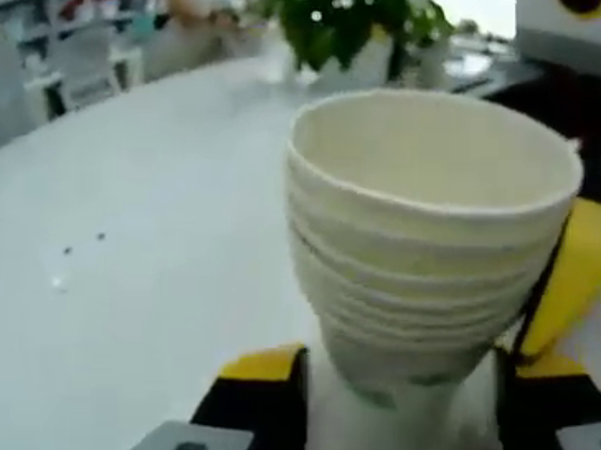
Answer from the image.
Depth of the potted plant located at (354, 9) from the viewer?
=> 49.8 cm.
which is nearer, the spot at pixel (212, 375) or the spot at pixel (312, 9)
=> The spot at pixel (212, 375).
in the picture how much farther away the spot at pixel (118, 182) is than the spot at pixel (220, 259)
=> 11.6 cm.
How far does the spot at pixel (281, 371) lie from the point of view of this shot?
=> 9.7 cm.
